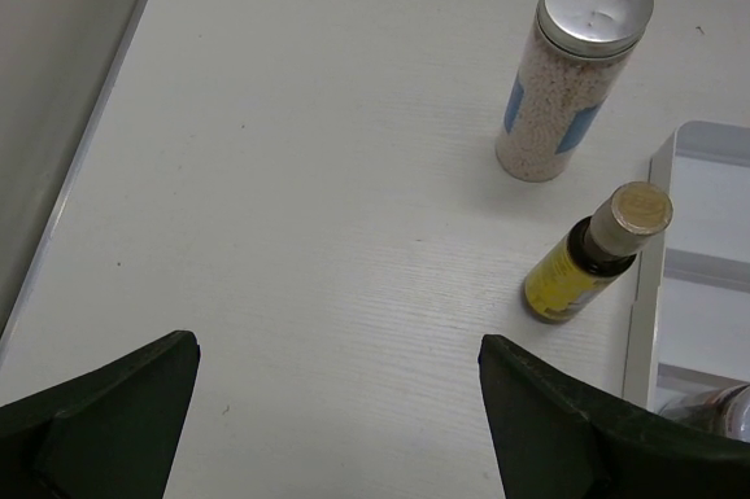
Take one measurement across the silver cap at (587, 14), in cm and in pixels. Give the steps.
Physical size ≈ 5.7 cm
Edge pixels: (537, 14), (650, 14)
Apparent size = 650 - 537 = 113 px
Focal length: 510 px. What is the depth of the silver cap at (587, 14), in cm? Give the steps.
Depth = focal length × physical size / apparent size = 510 × 5.7 / 113 = 25.7 cm
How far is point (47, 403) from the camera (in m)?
0.091
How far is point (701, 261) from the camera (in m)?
0.355
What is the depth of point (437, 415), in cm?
35.7
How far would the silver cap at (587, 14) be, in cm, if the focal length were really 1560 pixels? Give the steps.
Depth = focal length × physical size / apparent size = 1560 × 5.7 / 113 = 78.7 cm
